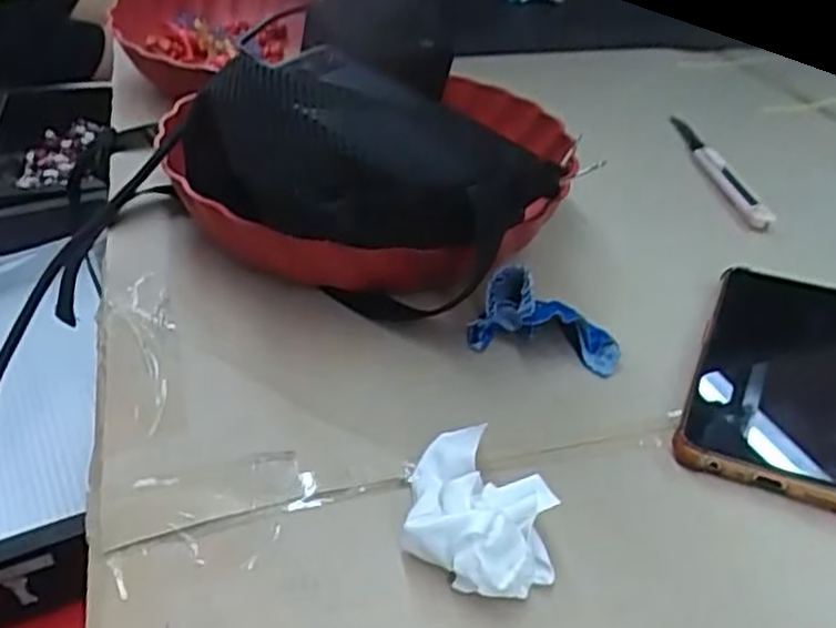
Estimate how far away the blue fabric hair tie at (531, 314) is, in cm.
39.6
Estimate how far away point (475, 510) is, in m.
0.28
